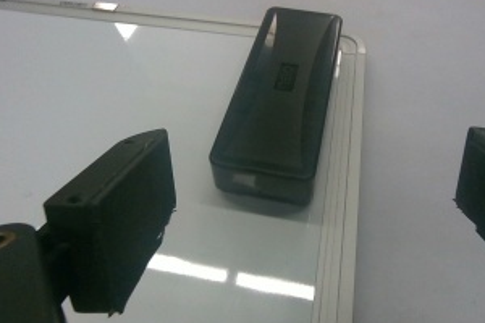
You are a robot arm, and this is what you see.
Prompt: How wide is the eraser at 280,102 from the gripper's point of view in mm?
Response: It's about 49 mm across.

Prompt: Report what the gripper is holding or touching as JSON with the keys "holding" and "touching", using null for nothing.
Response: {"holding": null, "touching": null}

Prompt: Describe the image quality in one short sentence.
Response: The image is somewhat soft and grainy, with bright light reflections on the glossy surface.

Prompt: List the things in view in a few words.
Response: Black oblong object, framed white board, gripper fingers

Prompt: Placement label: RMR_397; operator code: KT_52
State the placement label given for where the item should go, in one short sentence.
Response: The placement label is RMR_397.

